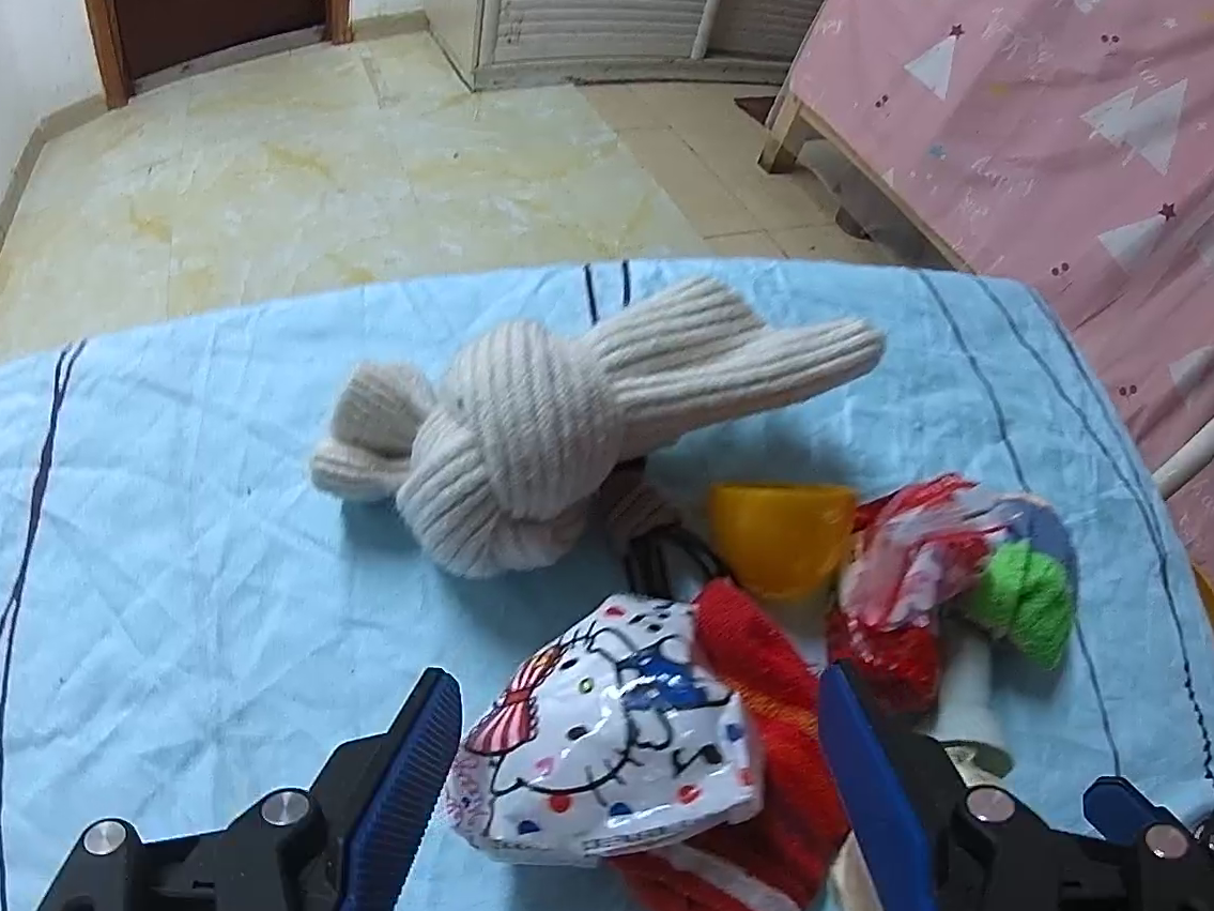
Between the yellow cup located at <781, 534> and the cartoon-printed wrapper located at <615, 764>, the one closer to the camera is the cartoon-printed wrapper.
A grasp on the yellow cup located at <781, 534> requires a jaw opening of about 38 mm.
